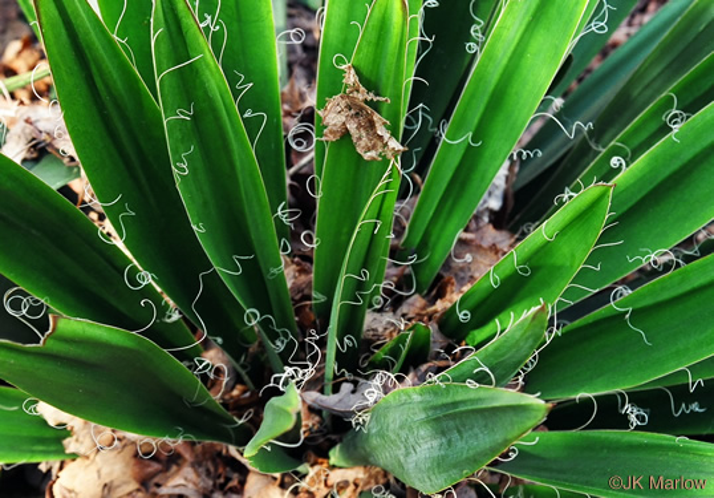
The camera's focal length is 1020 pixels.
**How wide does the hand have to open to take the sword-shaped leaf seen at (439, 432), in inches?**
Approximately 2 in.

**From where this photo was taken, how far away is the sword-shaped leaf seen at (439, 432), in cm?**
Around 54 cm.

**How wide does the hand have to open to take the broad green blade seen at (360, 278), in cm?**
The broad green blade seen at (360, 278): about 3 cm.

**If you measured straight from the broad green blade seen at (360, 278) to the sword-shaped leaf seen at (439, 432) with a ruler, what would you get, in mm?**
Roughly 152 mm.

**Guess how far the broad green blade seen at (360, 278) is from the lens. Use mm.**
666 mm from the camera.

